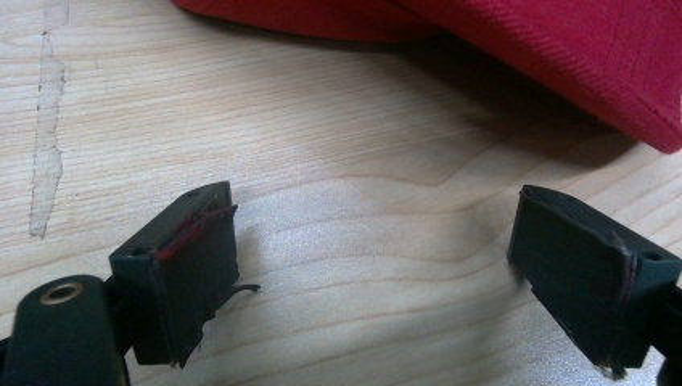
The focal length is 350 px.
Range to the point at [410, 343]?
A) 8.8 centimetres
B) 15.8 centimetres

A

how far away is the point at [185, 214] from the camera in this shot
A) 10.5 centimetres
B) 3.4 centimetres
C) 7.2 centimetres
D) 4.9 centimetres

C

Depth reading at the point at [438, 353]?
A) 8.8 centimetres
B) 4.0 centimetres

A

I'd like the distance from the camera to the point at [542, 219].
A) 3.8 centimetres
B) 7.8 centimetres

B

